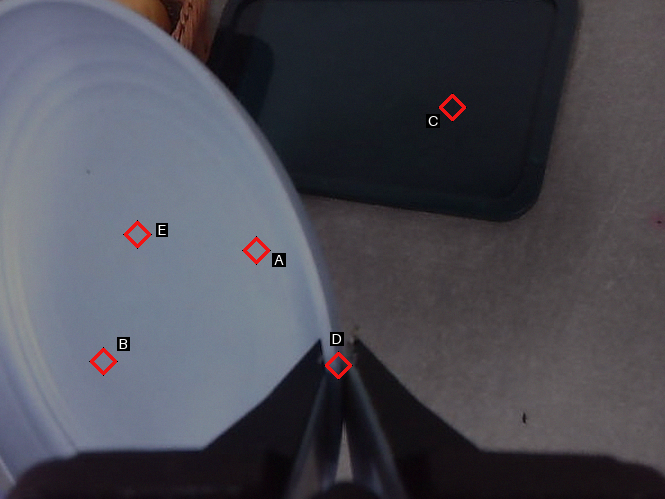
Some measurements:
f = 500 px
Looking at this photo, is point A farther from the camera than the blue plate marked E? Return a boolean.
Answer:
False
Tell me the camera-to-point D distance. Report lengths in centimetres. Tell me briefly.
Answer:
Approximately 11.3 centimeters.
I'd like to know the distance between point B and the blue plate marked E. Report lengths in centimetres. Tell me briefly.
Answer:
It comes to 5.6 centimeters.
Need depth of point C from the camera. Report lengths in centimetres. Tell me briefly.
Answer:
Point C sits about 33.8 centimeters away.
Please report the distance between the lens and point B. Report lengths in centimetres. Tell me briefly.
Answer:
Depth: 19.2 centimeters.
